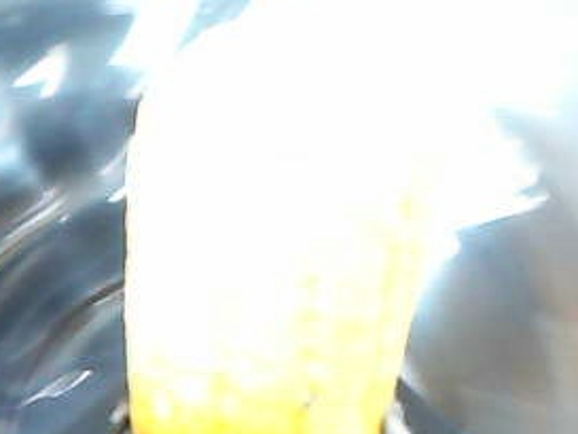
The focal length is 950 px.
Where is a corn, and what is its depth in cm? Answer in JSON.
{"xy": [276, 250], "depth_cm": 10.5}
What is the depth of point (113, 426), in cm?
12.0
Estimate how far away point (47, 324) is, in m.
0.310
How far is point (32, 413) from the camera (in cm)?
31.0
